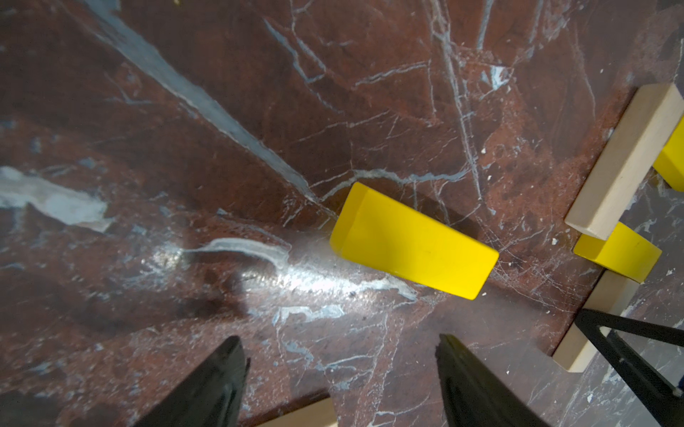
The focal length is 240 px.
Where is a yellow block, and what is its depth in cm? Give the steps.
Pixel: (385, 236)
Edges: (399, 276), (428, 216)
Apparent size = sqrt((428 - 399)**2 + (276 - 216)**2) = 67 px
True size ~ 2.9 cm
Distance = focal length * true size / apparent size = 240 * 2.9 / 67 = 10.4 cm
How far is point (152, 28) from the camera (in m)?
0.072
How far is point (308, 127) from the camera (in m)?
0.095
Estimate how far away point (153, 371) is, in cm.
10.3
